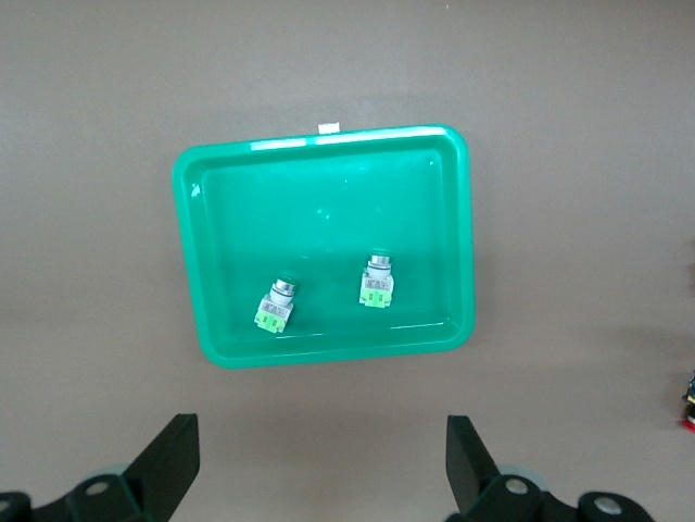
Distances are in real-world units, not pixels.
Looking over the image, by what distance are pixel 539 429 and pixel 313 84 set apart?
20.79 inches

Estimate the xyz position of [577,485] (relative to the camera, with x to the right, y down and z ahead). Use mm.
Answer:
(317, 307, 583)

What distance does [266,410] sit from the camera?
0.56 m

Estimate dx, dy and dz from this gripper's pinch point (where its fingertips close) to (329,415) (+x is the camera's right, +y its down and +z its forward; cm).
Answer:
(-1.8, 13.8, 39.6)

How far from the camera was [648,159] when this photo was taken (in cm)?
49.6

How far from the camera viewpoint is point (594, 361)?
21.53 inches

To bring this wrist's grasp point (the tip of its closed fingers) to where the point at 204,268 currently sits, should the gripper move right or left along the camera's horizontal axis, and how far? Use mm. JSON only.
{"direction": "left", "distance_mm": 163}

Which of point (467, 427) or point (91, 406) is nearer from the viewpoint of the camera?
point (467, 427)

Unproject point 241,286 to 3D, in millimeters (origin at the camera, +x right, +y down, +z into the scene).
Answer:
(-136, 26, 523)

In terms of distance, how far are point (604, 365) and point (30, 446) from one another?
77.5 cm

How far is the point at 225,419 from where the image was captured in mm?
560

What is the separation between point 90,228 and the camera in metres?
0.51

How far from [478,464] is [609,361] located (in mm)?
531

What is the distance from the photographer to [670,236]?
0.51 m

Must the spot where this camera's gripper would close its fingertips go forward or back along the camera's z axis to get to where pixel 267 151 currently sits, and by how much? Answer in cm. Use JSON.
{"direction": "forward", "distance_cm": 30.7}

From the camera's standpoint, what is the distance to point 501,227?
51.1cm

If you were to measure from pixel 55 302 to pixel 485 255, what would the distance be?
1.779 feet

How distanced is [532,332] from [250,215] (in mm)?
384

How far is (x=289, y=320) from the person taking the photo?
0.53m

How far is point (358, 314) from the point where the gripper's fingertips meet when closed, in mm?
368

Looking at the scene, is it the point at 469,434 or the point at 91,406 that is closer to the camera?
the point at 469,434

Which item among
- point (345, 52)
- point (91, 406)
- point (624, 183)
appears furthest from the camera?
point (91, 406)

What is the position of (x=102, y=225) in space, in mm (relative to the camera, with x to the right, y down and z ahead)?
(-302, -49, 508)

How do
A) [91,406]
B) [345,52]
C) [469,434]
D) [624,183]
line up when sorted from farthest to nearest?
[91,406]
[624,183]
[345,52]
[469,434]

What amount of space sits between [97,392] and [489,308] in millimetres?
523

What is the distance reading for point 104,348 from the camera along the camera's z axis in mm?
539

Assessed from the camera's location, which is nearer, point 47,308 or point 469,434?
point 469,434
